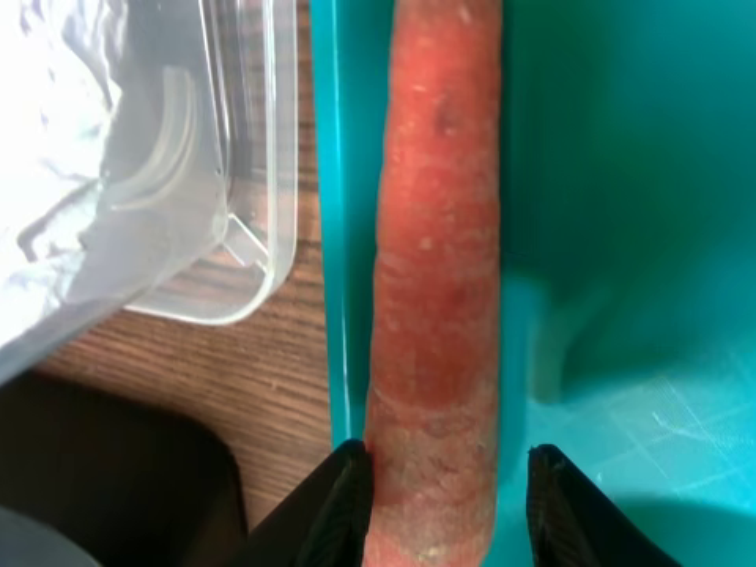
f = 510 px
In its own frame, the gripper should go toward the smooth teal tray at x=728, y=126 by four centimetres to the right and six centimetres up.
The z-distance from the camera to the smooth teal tray is eight centimetres.
The carrot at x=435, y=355 is located three centimetres from the end effector's fingertips.
